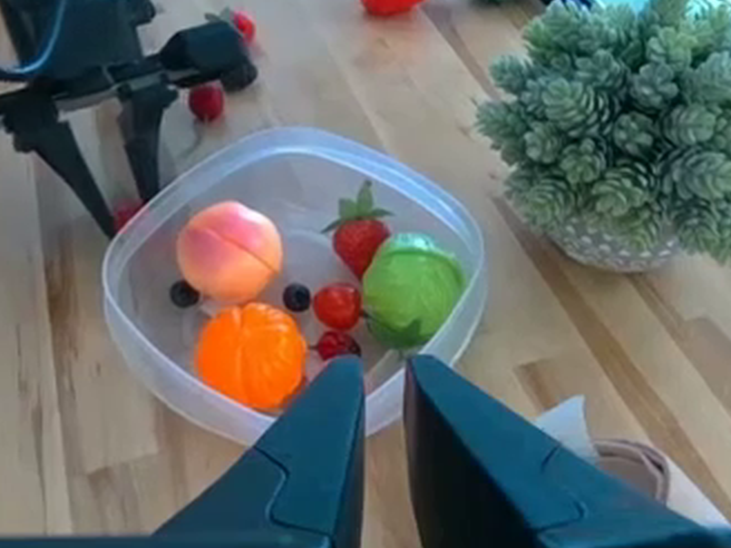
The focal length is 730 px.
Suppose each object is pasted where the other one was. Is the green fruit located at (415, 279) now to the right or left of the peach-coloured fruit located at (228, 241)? left
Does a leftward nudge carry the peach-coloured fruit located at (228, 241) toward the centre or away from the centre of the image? away from the centre
